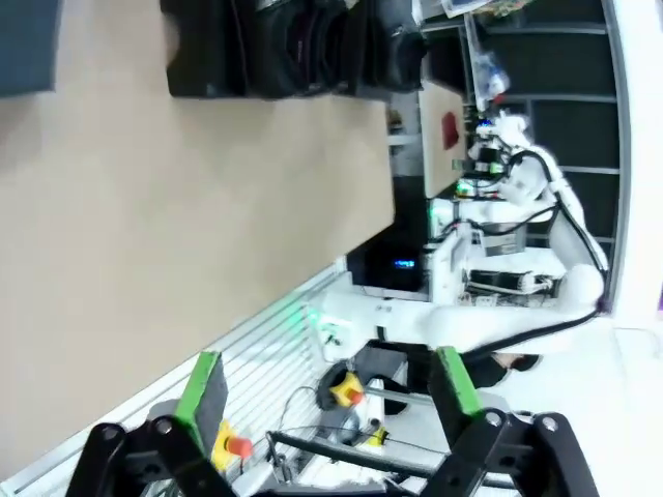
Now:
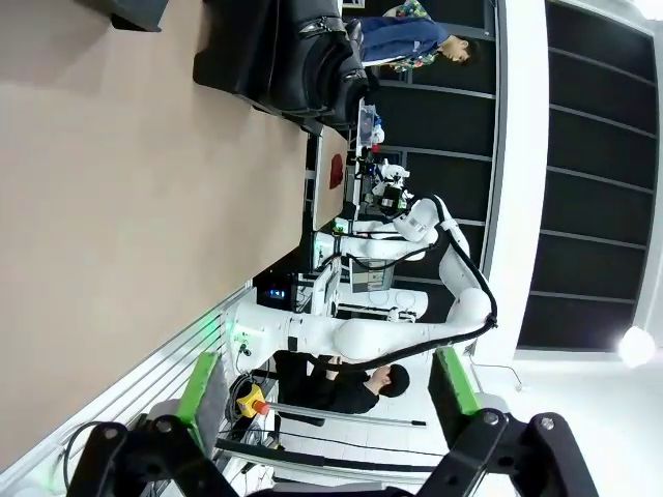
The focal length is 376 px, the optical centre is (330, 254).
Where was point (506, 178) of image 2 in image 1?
[634, 119]
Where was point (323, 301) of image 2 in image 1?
[449, 271]
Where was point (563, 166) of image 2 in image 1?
out of view
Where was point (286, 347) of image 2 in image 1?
[376, 336]
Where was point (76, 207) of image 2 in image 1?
[45, 262]
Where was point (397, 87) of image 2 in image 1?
[505, 33]
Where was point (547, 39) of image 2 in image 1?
out of view
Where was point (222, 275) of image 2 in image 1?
[264, 281]
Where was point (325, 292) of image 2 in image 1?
[451, 261]
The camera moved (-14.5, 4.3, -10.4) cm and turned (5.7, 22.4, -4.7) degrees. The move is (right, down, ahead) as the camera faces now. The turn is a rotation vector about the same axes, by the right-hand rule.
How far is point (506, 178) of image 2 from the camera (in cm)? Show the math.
Match in image 1: (634, 119)
Lens distortion: too large to triangulate
Depth ≈ 431.8 cm
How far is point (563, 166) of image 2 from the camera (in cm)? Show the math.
Match in image 1: out of view, so can't triangulate
Depth ≈ 422.1 cm
